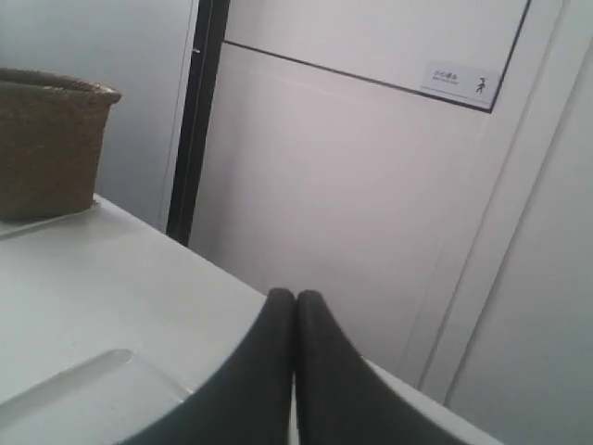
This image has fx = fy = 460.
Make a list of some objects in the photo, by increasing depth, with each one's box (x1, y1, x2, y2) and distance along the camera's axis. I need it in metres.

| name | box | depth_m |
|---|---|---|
| clear plastic tray | [0, 350, 190, 445] | 0.499 |
| brown woven basket | [0, 69, 121, 221] | 0.769 |

